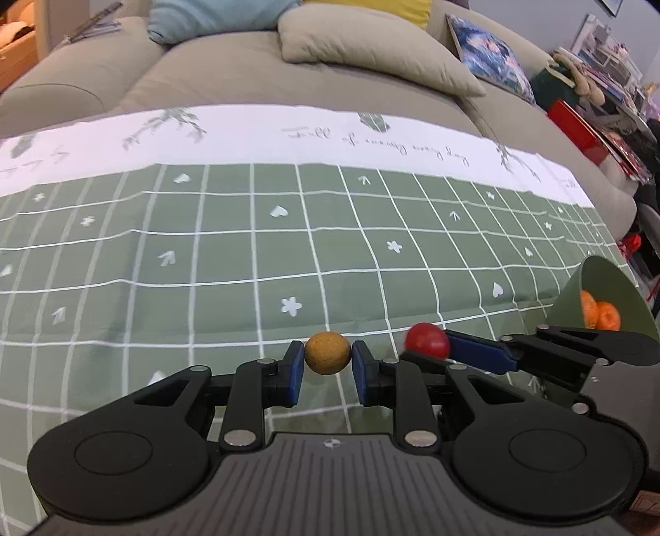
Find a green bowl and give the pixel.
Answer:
(606, 280)

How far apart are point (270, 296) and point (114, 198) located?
0.626 ft

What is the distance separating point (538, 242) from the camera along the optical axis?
0.333 metres

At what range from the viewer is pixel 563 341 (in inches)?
5.20

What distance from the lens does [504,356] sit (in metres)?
0.144

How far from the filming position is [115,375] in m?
0.155

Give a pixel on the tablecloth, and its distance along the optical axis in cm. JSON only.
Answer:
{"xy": [231, 268], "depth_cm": 22.2}

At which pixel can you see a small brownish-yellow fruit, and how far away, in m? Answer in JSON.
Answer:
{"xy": [327, 353], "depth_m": 0.141}

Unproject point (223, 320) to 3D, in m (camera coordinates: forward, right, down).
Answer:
(0.198, -0.073, 0.031)

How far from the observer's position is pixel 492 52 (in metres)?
0.721

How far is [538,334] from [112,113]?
1.916ft

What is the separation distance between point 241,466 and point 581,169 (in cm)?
98.1

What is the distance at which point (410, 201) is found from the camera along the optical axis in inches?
12.32

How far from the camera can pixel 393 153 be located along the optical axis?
0.369m

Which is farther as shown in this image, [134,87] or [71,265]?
[134,87]

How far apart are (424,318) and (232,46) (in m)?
0.677

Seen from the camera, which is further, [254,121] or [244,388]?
[254,121]

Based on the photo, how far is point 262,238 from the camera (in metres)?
0.244

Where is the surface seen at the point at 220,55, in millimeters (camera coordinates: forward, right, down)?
(480, -227, -449)

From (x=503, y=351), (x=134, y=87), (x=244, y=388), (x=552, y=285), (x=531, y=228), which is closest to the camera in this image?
(x=244, y=388)
